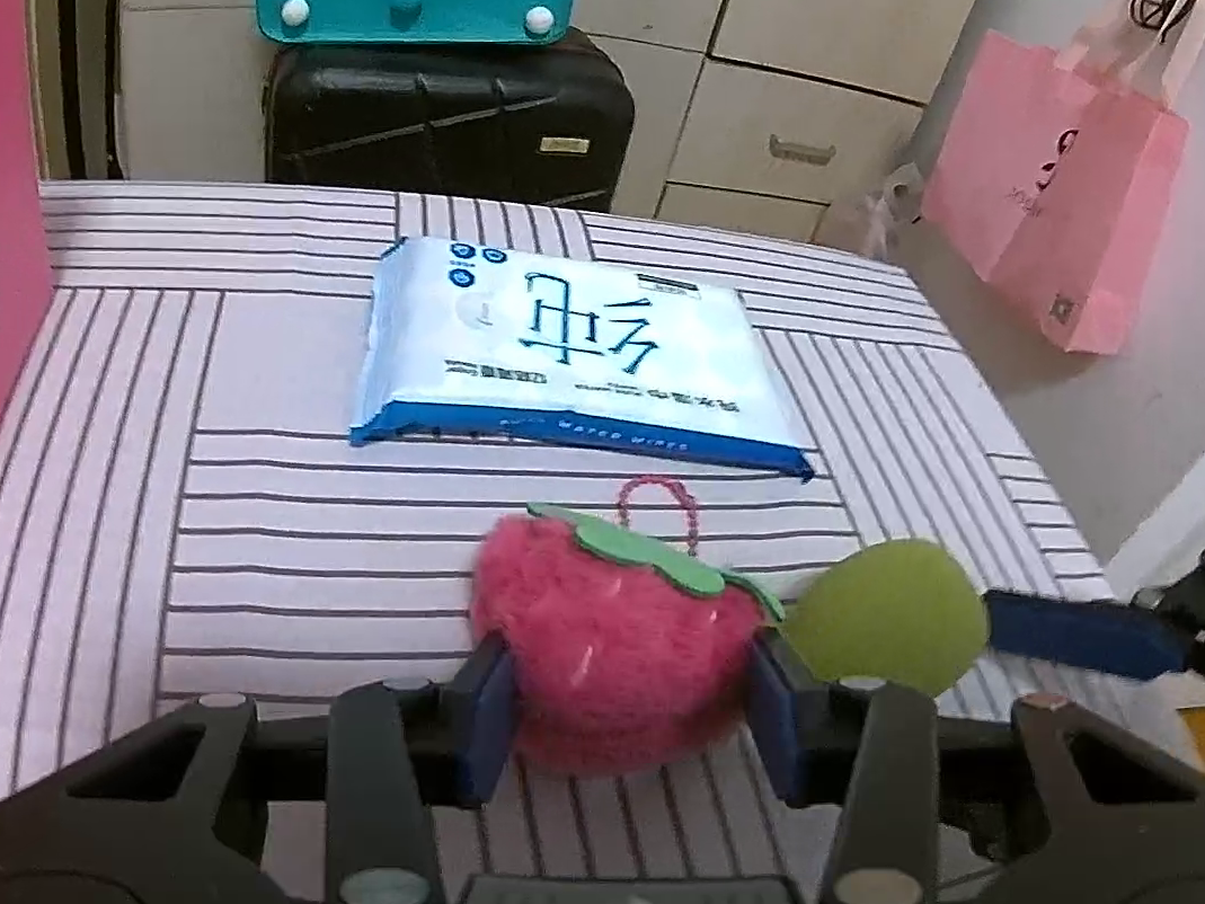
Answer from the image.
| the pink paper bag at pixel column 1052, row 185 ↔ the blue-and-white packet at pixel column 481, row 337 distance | 760mm |
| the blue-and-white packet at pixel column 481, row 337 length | 120mm |
